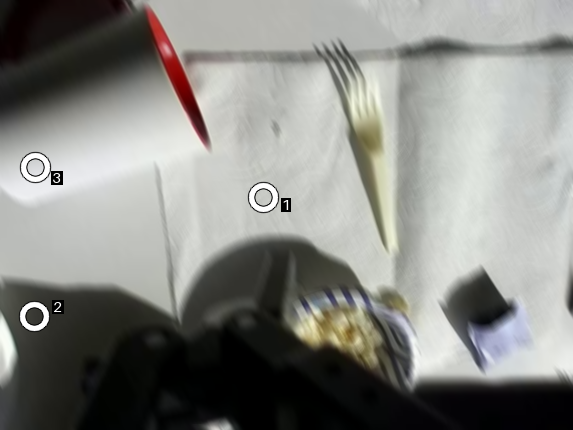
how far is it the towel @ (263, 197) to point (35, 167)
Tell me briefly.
Around 160 millimeters.
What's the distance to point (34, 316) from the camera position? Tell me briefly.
398 millimeters or so.
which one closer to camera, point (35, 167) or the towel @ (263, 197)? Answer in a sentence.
It's point (35, 167).
